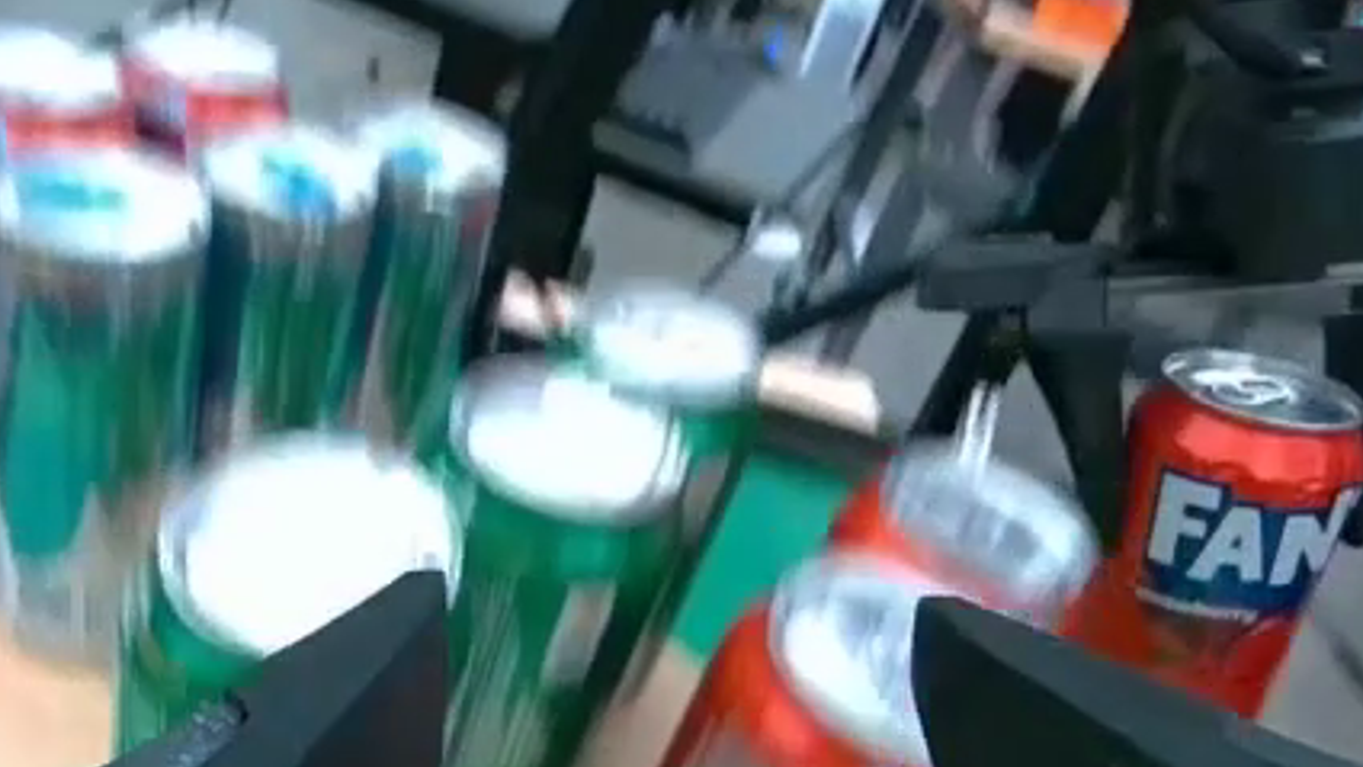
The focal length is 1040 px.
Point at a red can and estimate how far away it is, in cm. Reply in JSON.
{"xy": [1245, 428], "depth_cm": 28.8}
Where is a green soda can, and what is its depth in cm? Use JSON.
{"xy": [319, 518], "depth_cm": 18.7}
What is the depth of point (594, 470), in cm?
22.6
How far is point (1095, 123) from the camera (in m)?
0.622
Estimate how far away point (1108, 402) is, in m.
0.303
